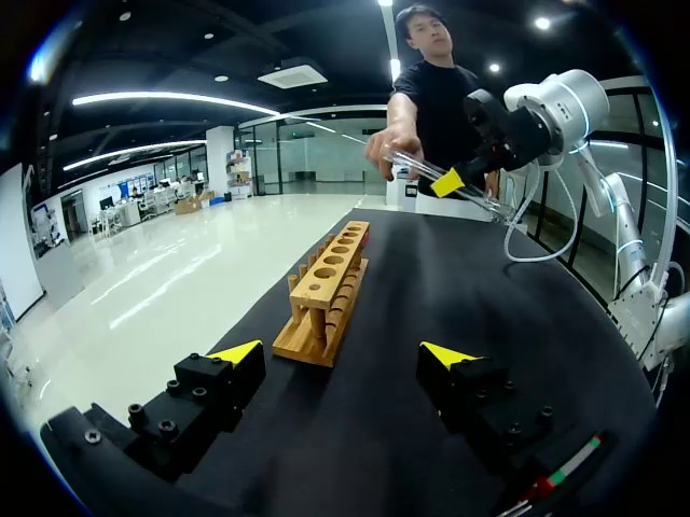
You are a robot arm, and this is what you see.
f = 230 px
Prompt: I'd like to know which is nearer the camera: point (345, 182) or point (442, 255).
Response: Between point (345, 182) and point (442, 255), the one more in the foreground is point (442, 255).

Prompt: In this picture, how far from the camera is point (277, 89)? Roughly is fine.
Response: Point (277, 89) is at a depth of 143 in.

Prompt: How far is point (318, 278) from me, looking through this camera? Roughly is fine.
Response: Point (318, 278) appears at a camera distance of 9 in.

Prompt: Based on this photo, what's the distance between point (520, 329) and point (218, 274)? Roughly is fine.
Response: From point (520, 329) to point (218, 274) it is 102 in.

